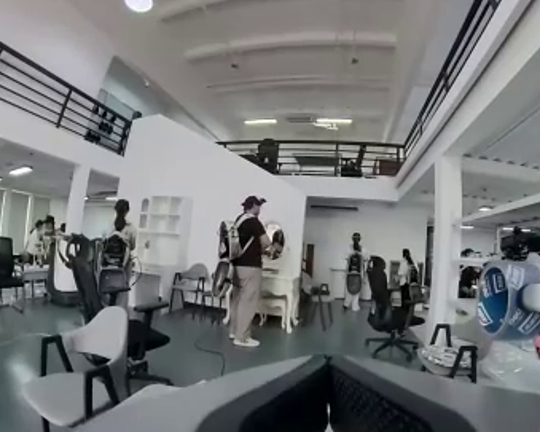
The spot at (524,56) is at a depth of 83.4 centimeters.
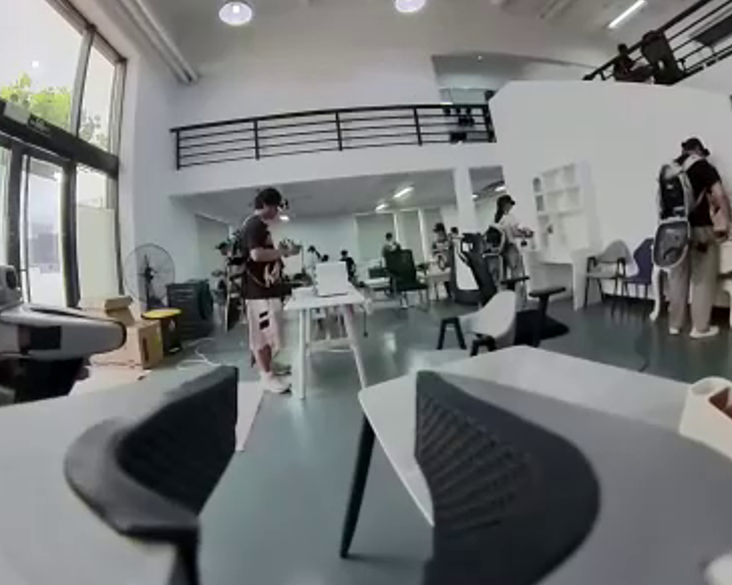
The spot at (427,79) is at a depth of 530.5 centimeters.
